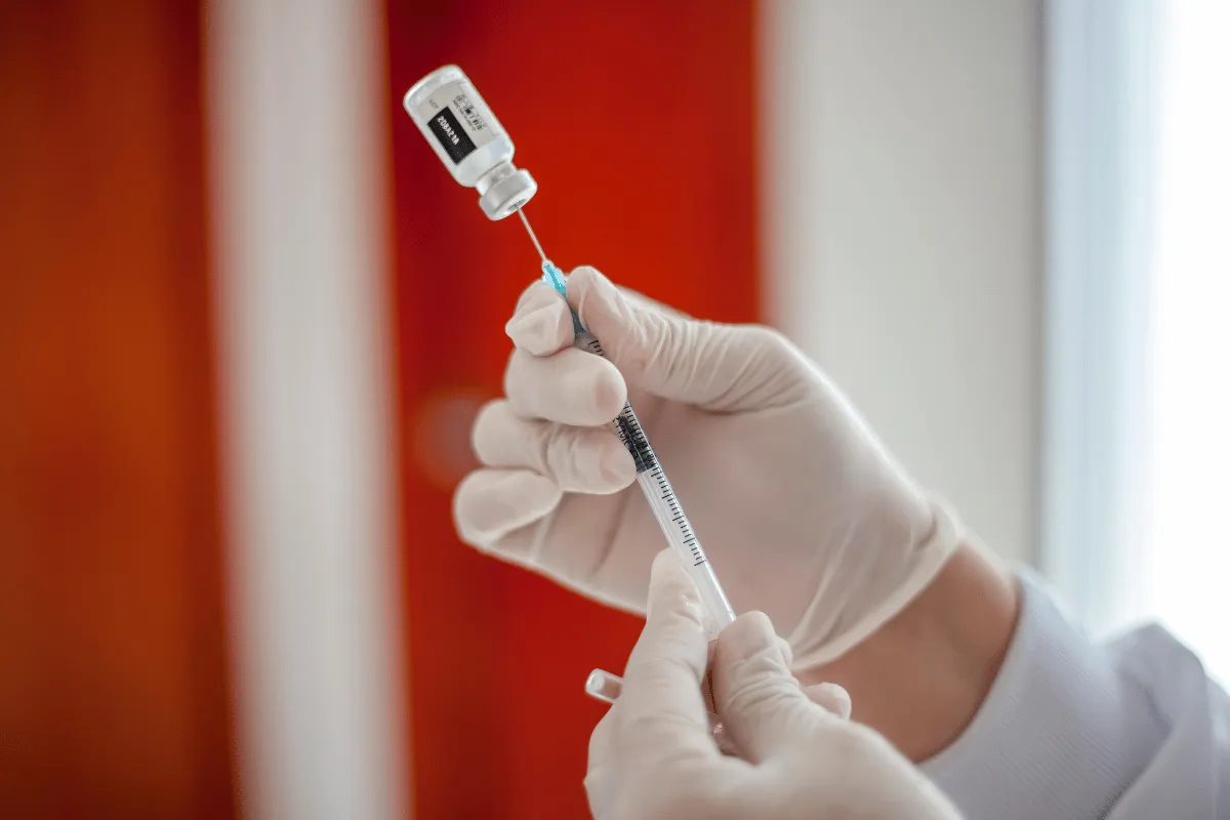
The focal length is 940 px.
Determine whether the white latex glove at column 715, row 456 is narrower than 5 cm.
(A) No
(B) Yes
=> A
